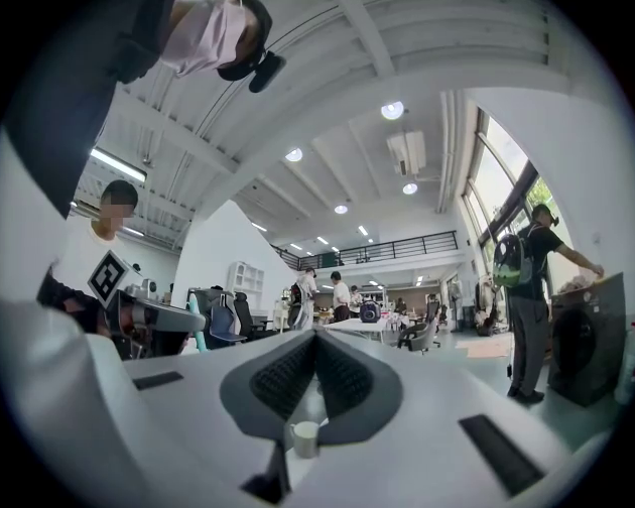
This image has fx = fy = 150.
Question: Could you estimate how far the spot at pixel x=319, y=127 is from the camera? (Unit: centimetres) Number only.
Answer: 109.0

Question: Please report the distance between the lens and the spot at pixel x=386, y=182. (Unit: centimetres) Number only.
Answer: 580.4

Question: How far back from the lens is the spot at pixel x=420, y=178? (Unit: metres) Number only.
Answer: 4.574

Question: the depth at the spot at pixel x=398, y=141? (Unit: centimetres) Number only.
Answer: 353.5

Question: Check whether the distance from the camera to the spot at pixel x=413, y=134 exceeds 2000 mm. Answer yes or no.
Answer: Yes.

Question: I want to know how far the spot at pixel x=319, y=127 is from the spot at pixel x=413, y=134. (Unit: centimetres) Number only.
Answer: 412.9

